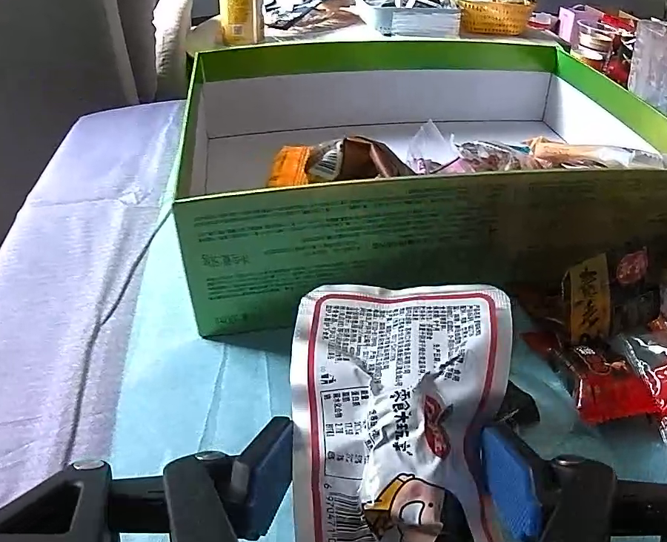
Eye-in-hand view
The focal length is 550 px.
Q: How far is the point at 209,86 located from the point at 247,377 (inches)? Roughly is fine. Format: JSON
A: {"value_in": 9}
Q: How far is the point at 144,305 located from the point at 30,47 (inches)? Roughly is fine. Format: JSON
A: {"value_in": 16}
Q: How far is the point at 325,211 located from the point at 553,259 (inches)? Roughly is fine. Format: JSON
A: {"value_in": 4}
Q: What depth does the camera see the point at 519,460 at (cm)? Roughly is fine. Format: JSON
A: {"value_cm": 11}
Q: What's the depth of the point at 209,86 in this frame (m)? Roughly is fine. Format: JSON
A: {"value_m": 0.37}
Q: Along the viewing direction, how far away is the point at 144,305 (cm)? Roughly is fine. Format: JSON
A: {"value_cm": 26}
